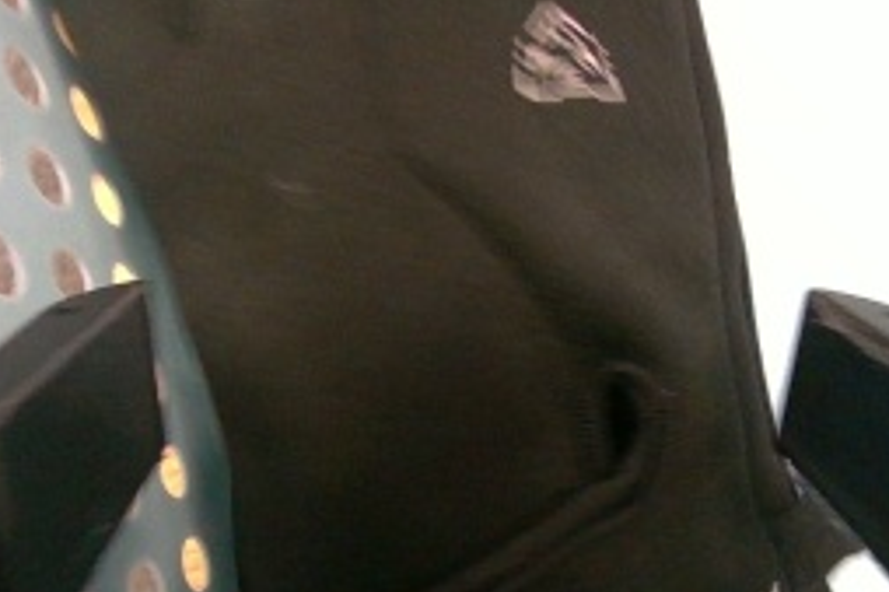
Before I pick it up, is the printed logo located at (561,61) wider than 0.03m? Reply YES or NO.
NO
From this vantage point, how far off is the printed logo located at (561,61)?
0.11m
